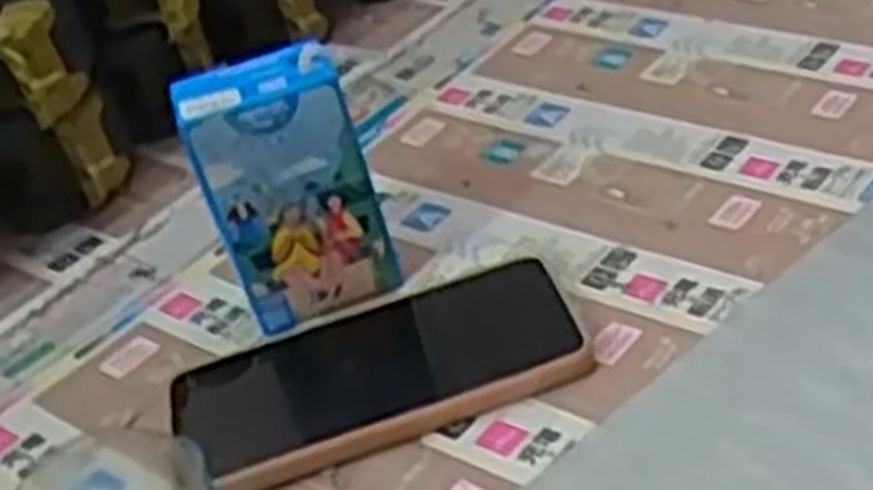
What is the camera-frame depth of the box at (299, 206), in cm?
54.2
